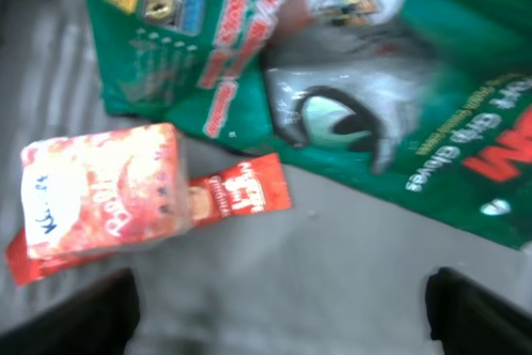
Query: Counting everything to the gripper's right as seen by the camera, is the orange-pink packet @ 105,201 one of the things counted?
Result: no
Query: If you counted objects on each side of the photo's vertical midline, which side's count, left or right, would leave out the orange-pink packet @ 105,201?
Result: right
